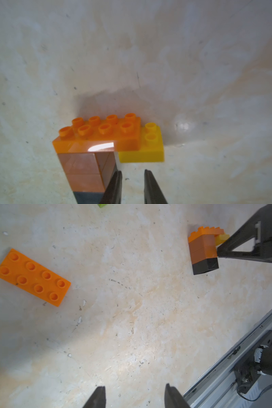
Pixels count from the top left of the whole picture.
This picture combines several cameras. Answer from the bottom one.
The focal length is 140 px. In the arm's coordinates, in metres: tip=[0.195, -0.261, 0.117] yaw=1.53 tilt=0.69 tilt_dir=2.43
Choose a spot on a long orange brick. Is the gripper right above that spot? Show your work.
Long orange brick: pixel (32, 277)
Spot straight below the gripper: (97, 356)
Offset right in the picture ≈ -0.073 m
Offset up in the picture ≈ 0.088 m
Picture right, in the arm's axes = (cos(yaw), sin(yaw)) = (cos(1.53), sin(1.53)) = (0.041, 0.999)
Picture up, in the arm's axes = (-sin(yaw), cos(yaw)) = (-0.999, 0.041)
Move = offset right · picture right + offset up · picture up = -0.073 · (0.041, 0.999) + 0.088 · (-0.999, 0.041) = (-0.091, -0.069) m
Goal = tip + move = (0.195, -0.261) + (-0.091, -0.069) = (0.104, -0.330) m
Length of the move = √((-0.091)² + (-0.069)²) = 0.114 m
Lined up (within 0.02 m)? 0.114 ≥ 0.02, so no
